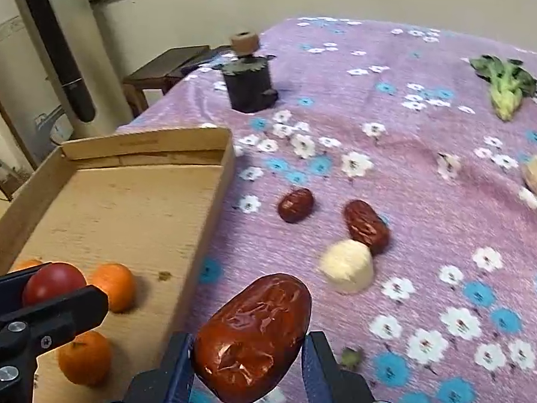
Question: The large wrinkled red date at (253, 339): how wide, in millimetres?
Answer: 29 millimetres

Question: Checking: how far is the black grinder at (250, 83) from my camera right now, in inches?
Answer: 15.4 inches

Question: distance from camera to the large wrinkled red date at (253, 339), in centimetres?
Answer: 10.7 centimetres

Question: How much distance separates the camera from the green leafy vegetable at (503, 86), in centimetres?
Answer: 33.4 centimetres

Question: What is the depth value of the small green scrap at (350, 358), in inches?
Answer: 7.8 inches

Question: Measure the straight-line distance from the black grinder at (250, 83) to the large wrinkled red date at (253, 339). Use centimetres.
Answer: 35.4 centimetres

